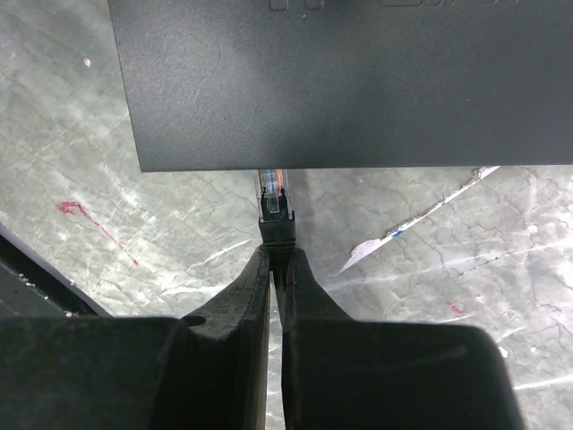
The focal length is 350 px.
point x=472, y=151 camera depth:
4.2 inches
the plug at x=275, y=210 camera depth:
5.0 inches
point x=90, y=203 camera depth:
5.7 inches
